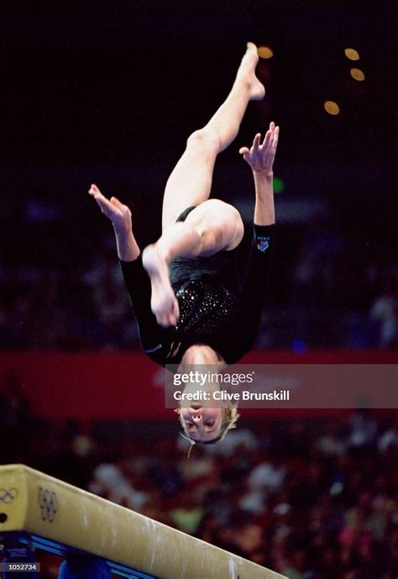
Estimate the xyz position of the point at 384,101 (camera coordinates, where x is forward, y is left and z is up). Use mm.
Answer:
(16734, -1724, 1744)

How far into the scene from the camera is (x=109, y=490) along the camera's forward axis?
523 inches

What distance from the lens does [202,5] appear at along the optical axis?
15.9m

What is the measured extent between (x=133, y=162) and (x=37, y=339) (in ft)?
11.5

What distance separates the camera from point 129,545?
614 cm

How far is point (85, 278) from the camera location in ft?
53.8

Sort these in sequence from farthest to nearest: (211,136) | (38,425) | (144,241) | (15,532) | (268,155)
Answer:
(144,241) > (38,425) > (211,136) > (268,155) > (15,532)

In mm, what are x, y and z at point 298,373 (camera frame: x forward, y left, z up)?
(14359, -792, -668)

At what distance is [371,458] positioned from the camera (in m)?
13.4

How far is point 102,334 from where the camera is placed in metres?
15.5

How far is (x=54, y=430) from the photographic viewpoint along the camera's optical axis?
13992 millimetres

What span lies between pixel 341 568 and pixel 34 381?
3466 mm

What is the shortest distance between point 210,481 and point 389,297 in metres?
3.03

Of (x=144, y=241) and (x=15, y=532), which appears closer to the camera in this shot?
(x=15, y=532)

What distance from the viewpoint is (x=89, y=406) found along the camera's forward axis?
14.2m

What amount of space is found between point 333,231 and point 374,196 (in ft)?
2.19

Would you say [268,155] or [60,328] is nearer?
[268,155]

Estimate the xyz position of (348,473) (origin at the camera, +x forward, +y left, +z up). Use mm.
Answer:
(13203, -1096, -1345)

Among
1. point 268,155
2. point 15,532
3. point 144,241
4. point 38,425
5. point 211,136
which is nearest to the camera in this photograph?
point 15,532

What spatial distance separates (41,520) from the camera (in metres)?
5.04

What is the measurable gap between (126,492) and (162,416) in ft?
3.76

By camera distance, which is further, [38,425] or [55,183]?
[55,183]

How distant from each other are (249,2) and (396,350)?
317 centimetres
